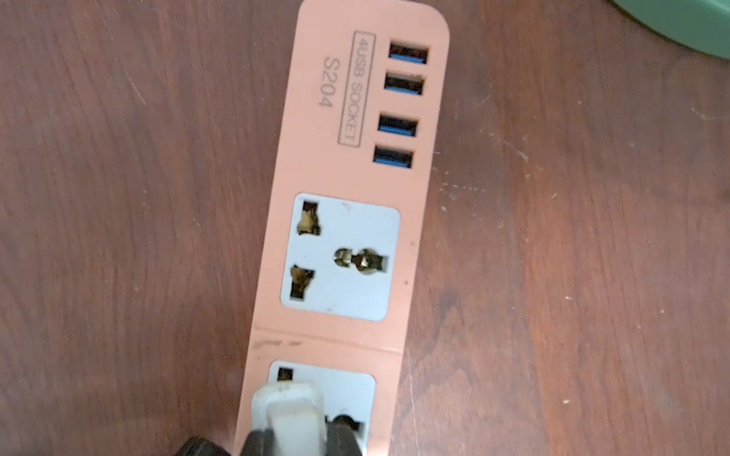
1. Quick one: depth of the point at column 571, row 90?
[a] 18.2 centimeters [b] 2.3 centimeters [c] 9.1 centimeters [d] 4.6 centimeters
[a] 18.2 centimeters
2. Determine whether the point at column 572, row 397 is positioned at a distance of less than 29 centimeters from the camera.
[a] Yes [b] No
[a] Yes
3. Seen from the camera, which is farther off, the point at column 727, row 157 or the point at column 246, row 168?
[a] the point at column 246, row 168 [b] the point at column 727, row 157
[b] the point at column 727, row 157
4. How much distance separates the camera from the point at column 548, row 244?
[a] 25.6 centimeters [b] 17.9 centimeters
[b] 17.9 centimeters
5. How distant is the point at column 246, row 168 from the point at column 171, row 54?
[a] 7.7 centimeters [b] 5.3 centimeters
[b] 5.3 centimeters
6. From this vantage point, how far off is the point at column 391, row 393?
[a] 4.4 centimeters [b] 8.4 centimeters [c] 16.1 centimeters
[c] 16.1 centimeters
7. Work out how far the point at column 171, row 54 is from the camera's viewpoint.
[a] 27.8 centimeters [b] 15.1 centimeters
[b] 15.1 centimeters
